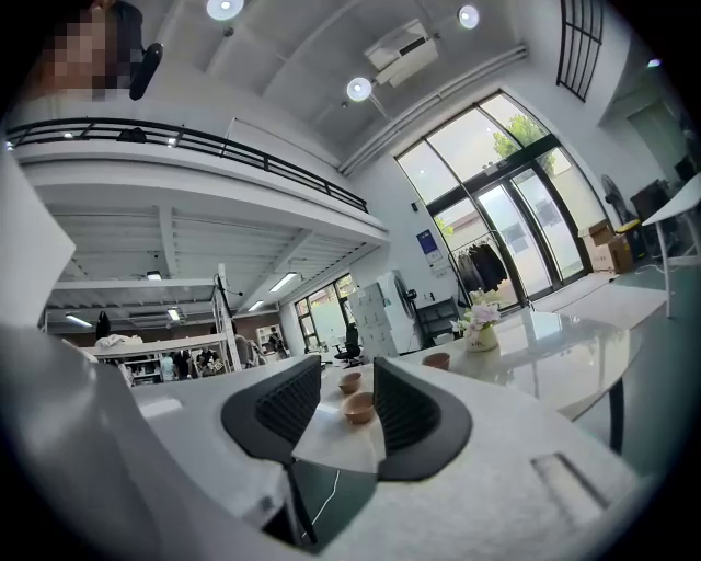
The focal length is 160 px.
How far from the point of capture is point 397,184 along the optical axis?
3.651 meters

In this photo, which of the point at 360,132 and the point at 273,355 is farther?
the point at 273,355

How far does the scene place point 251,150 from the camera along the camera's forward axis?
1.950 m

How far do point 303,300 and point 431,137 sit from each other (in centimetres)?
649.4

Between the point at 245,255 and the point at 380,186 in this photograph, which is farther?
the point at 380,186

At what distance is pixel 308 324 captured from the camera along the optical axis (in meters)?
5.967

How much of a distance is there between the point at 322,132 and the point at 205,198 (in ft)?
13.837

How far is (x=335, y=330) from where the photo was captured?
16.563 ft

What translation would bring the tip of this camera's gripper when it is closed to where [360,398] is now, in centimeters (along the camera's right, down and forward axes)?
(5.3, 34.2, 36.4)

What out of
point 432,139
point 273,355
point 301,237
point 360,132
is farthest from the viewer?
point 273,355

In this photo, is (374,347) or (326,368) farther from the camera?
(326,368)

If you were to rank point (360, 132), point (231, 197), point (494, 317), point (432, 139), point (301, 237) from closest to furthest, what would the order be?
point (494, 317) → point (231, 197) → point (301, 237) → point (432, 139) → point (360, 132)

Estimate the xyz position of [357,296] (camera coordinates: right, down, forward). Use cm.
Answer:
(25.8, 45.4, 390.6)

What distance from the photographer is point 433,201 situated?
331.0 cm

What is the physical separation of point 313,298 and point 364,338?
2.866 metres

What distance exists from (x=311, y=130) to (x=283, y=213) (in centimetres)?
360.3

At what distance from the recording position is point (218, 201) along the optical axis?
128.5 cm

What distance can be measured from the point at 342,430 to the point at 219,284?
128.6 centimetres

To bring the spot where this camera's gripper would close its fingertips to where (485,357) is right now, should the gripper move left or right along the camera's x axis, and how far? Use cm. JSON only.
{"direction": "right", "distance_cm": 48.6}

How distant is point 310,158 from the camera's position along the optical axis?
3463mm

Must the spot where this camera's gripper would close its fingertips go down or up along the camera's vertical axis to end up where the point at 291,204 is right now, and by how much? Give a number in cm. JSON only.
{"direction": "up", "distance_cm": 96.0}

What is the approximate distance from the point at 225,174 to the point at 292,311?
5.501m

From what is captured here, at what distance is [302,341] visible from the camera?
18.994ft

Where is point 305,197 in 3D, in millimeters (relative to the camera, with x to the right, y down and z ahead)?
(-558, -1067, 2069)

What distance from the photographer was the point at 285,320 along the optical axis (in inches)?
250.69

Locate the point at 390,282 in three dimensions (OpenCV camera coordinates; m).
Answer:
(0.935, 0.104, 3.477)

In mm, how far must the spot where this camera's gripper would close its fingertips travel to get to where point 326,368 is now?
5328
